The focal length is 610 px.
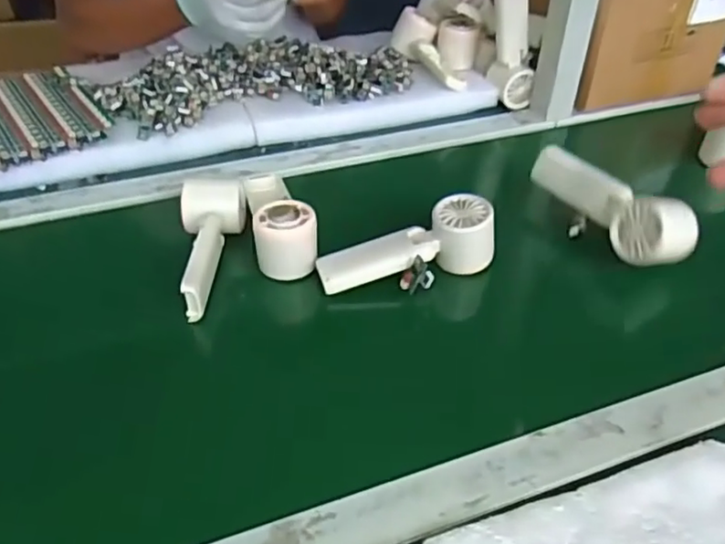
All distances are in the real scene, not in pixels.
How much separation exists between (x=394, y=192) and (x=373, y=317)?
308 mm

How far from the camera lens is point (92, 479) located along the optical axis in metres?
0.649

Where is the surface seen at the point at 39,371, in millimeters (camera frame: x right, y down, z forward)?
(-333, 103, 629)

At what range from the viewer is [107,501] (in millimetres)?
653

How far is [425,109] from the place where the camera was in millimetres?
769

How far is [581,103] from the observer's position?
791mm

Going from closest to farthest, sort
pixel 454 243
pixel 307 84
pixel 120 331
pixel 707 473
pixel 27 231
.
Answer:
pixel 707 473 < pixel 454 243 < pixel 27 231 < pixel 120 331 < pixel 307 84

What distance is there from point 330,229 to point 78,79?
37.8 cm

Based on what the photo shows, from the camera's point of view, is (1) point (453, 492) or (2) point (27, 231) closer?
(1) point (453, 492)

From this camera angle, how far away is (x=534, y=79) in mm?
790

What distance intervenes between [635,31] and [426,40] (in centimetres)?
26.0

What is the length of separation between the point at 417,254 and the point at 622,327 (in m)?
0.223

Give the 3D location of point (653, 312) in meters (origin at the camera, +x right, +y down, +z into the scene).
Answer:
(0.277, 0.039, 0.582)

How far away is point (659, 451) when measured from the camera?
0.416 meters

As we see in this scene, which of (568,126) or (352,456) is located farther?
(568,126)

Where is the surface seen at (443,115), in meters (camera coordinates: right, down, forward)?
(0.103, -0.199, 0.776)

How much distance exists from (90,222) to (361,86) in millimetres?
356

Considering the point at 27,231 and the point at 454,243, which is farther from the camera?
the point at 27,231

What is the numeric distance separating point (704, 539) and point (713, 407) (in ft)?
0.385

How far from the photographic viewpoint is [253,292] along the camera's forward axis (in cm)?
57.8

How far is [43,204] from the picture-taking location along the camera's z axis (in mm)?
640

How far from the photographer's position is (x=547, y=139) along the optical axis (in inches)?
32.31

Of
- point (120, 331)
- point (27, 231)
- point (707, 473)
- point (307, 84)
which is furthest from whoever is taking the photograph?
point (307, 84)
